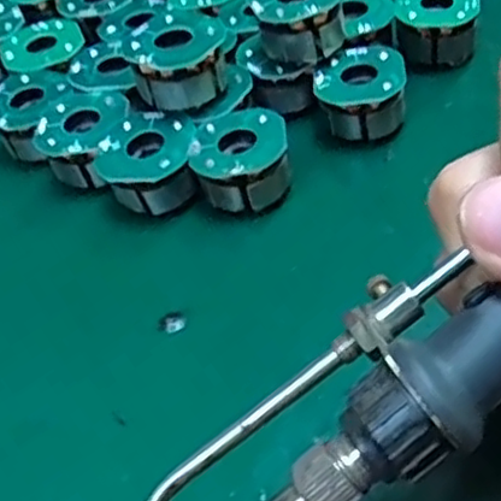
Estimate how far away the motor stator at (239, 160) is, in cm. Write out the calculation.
Edges: (240, 110), (240, 213)
Physical span ~ 3.3 cm
Span in the image = 213 - 110 = 103 px
Focal length ~ 780 px
Distance = focal length * physical span / span in the image = 780 * 3.3 / 103 = 25.0 cm
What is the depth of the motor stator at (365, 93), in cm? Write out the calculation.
Edges: (359, 46), (359, 143)
Physical span ~ 3.3 cm
Span in the image = 143 - 46 = 97 px
Distance = focal length * physical span / span in the image = 780 * 3.3 / 97 = 26.5 cm
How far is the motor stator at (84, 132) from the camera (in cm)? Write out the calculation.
Edges: (42, 116), (128, 115)
Physical span ~ 2.9 cm
Span in the image = sqrt((128 - 42)**2 + (116 - 115)**2) = 86 px
Distance = focal length * physical span / span in the image = 780 * 2.9 / 86 = 26.3 cm
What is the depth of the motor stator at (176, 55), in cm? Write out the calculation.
Edges: (124, 52), (225, 52)
Physical span ~ 3.3 cm
Span in the image = 225 - 124 = 101 px
Distance = focal length * physical span / span in the image = 780 * 3.3 / 101 = 25.5 cm
